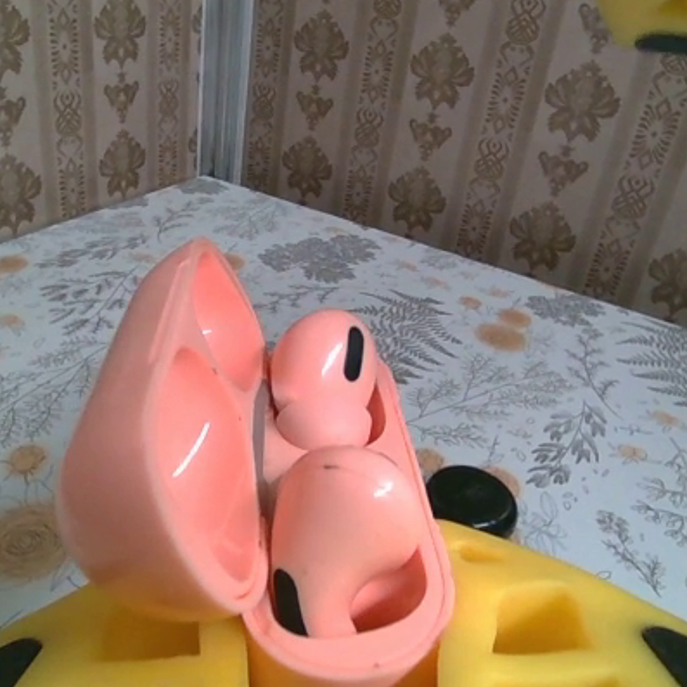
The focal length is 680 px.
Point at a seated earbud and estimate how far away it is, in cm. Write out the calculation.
Location: (346, 518)
Edge pixels: (270, 541), (417, 541)
Span in the image = 417 - 270 = 147 px
Physical span ≈ 1.4 cm
Depth = focal length · physical span / span in the image = 680 · 1.4 / 147 = 6.5 cm
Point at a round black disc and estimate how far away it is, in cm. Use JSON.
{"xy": [469, 499], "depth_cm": 34.1}
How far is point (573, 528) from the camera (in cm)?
35.8
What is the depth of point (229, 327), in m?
0.092
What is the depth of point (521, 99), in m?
0.648
